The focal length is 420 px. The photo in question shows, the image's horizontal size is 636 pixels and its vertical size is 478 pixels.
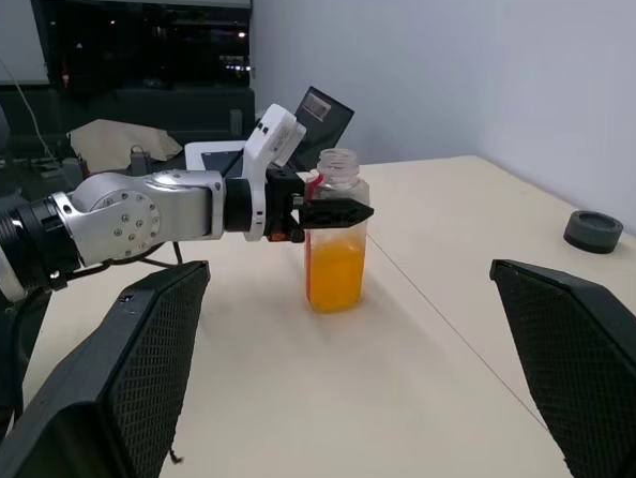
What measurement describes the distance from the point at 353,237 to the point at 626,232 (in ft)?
1.485

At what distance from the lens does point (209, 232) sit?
1.123ft

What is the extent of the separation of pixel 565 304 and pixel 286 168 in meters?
0.305

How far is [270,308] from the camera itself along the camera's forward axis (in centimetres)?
41.9

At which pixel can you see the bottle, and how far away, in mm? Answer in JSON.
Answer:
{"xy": [338, 244], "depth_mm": 391}

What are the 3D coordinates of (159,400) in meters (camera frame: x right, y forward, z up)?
(-0.027, 0.071, -0.028)

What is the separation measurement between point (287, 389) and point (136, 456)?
0.288m

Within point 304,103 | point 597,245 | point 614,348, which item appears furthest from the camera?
point 304,103

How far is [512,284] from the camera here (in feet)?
0.315

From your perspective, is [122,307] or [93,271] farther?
[93,271]

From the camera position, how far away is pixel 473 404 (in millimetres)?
337

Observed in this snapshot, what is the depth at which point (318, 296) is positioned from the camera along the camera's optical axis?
41.6 cm

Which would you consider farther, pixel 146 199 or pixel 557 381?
pixel 146 199

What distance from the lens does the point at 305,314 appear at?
41.5 centimetres

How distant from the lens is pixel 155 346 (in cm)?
7.1

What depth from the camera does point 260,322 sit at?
401 millimetres

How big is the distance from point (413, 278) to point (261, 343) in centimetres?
19.5

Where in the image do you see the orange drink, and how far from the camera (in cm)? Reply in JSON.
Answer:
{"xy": [335, 275], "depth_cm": 40.6}

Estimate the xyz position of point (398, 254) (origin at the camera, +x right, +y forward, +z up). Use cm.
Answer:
(10.0, 52.1, -2.0)
